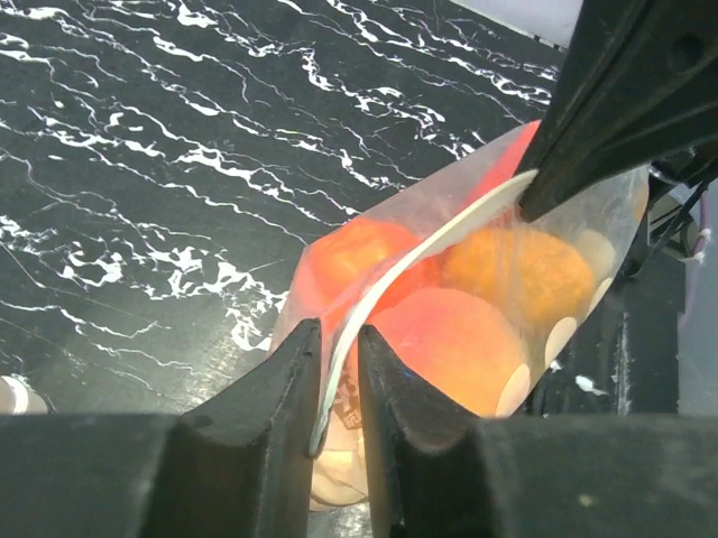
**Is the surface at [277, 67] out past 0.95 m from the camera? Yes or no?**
no

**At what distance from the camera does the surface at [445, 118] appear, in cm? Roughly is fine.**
52 cm

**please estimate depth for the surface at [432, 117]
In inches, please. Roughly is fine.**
20 in

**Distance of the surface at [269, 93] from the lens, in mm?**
477 mm

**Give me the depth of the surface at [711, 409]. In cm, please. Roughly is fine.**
42 cm

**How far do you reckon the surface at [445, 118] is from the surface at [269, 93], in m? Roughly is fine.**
0.19 m

